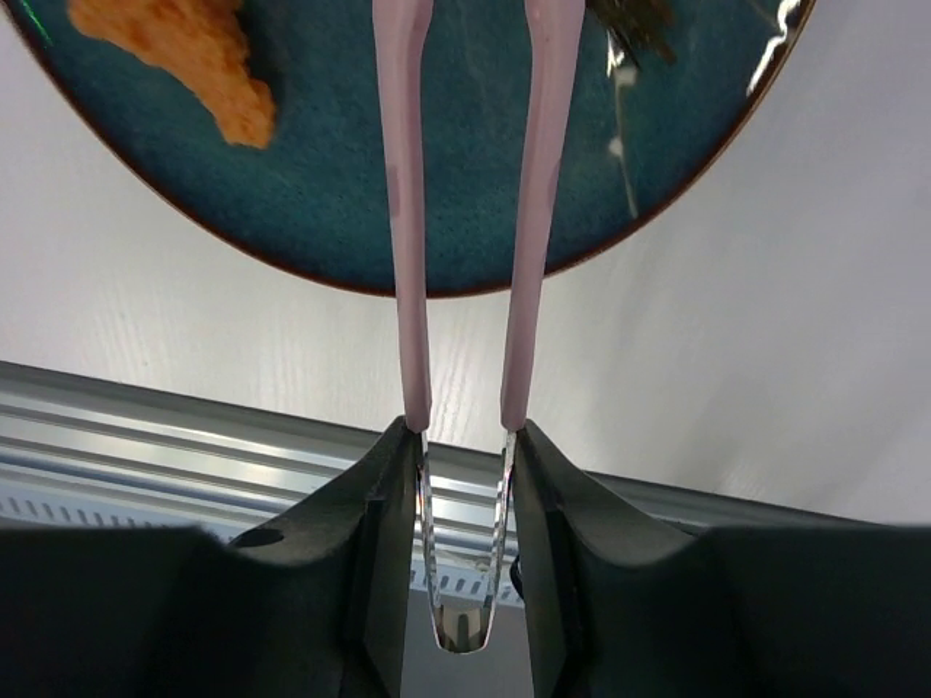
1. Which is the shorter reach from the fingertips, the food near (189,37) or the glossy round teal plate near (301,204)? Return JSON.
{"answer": "glossy round teal plate"}
